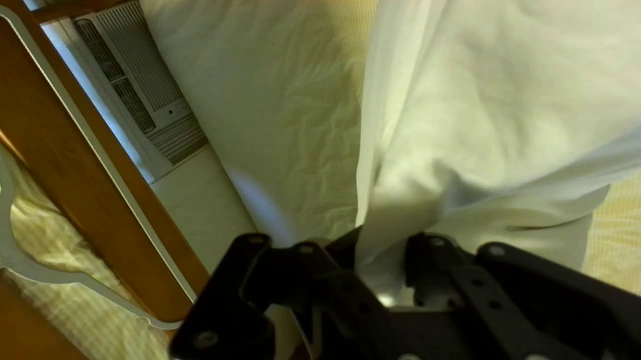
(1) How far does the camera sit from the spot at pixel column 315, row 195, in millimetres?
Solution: 1417
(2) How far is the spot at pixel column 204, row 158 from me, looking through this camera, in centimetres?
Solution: 164.6
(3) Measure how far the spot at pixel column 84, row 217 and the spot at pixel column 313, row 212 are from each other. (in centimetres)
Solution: 110.6
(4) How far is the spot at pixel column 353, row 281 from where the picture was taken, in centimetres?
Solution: 10.1
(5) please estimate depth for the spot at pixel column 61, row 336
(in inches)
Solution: 16.9
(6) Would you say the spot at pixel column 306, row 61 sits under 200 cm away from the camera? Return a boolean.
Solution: true
